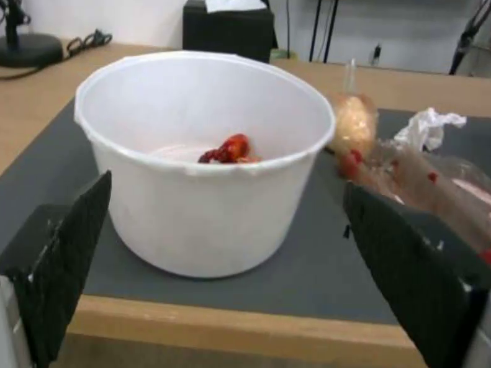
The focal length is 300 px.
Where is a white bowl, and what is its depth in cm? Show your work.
Pixel: (197, 219)
Endpoints: (76, 100), (297, 205)
Size in pixels = √((297 - 76)² + (205 - 100)²) = 245 px
True size ≈ 20.2 cm
Distance from the camera = focal length · true size / size in pixels = 300 · 20.2 / 245 = 24.7 cm
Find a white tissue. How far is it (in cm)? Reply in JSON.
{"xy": [423, 131], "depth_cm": 43.9}
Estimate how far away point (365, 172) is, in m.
0.369
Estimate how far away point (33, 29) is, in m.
0.817
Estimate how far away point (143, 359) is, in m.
1.100
